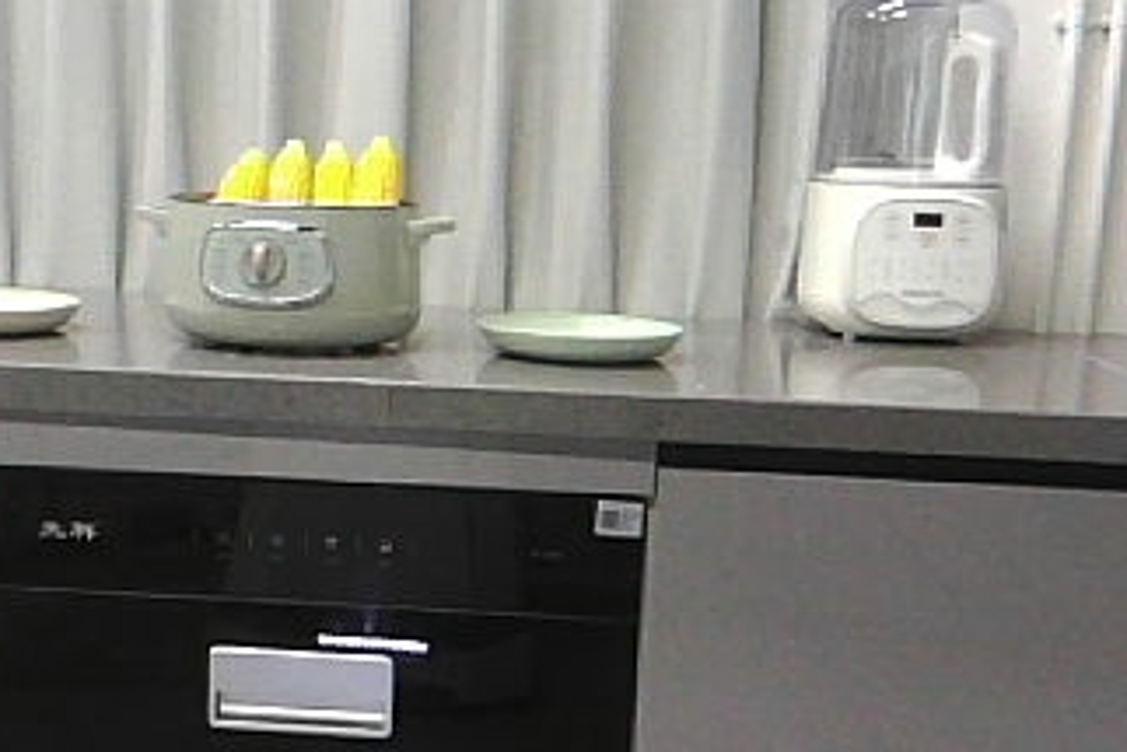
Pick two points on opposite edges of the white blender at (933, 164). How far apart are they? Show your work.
True size ≈ 21.8 cm
Edges: (810, 164), (1002, 164)
Apparent size = 1002 - 810 = 192 px
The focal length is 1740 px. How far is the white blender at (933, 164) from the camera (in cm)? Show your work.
Depth = focal length × true size / apparent size = 1740 × 21.8 / 192 = 197.6 cm
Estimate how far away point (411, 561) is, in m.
1.486
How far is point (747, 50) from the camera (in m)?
1.955
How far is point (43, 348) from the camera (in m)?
1.563
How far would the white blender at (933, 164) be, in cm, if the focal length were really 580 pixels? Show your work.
Depth = focal length × true size / apparent size = 580 × 21.8 / 192 = 65.9 cm
